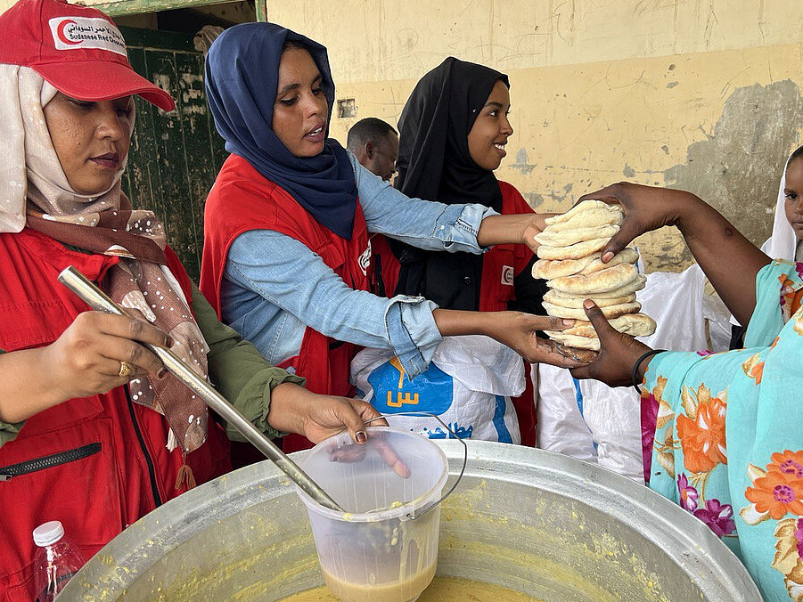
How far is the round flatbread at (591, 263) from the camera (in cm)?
140.3
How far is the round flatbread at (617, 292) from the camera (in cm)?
139.5
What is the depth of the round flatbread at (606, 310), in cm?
140.0
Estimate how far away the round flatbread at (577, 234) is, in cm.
139.6
